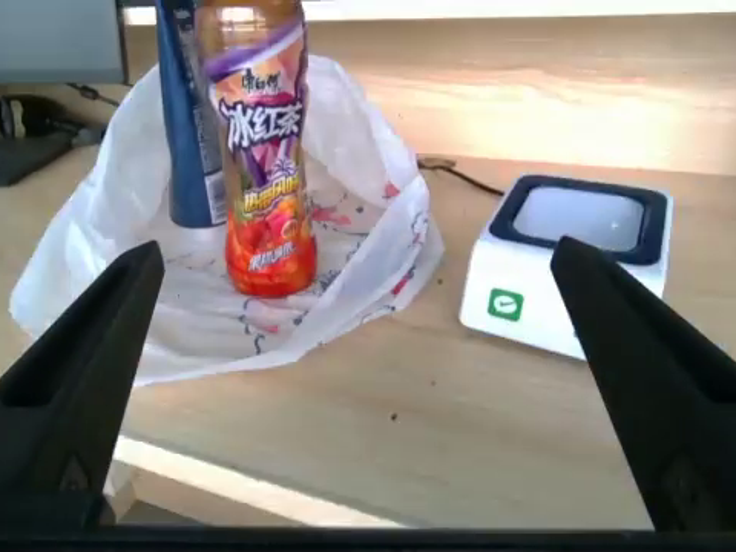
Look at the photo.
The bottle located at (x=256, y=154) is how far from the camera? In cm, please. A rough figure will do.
29
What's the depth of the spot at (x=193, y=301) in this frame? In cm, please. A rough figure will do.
32
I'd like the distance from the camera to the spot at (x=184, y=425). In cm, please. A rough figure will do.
24
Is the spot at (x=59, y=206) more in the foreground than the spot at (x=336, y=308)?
No
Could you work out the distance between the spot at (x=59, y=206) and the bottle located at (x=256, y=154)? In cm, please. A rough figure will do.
33
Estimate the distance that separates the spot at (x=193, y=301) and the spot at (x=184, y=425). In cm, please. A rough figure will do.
11
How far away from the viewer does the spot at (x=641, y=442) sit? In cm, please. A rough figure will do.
9
